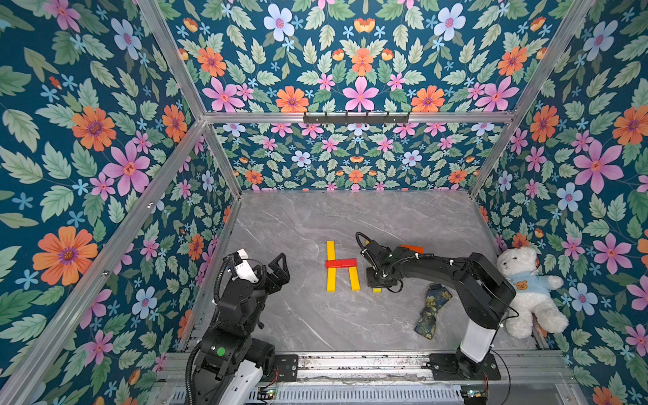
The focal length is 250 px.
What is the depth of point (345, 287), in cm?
92.1
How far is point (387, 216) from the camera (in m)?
1.138
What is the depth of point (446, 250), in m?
1.019
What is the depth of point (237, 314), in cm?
49.0
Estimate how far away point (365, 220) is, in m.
1.112
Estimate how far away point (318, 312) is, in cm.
86.2
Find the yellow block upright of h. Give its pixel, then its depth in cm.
(330, 245), 102.1 cm
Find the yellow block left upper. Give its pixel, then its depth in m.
(331, 280), 0.917 m
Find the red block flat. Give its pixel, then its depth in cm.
(329, 264), 98.2 cm
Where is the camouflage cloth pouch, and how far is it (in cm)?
(426, 323), 81.1 cm
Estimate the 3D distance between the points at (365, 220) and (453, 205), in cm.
43.1
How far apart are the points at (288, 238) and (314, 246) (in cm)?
12.5
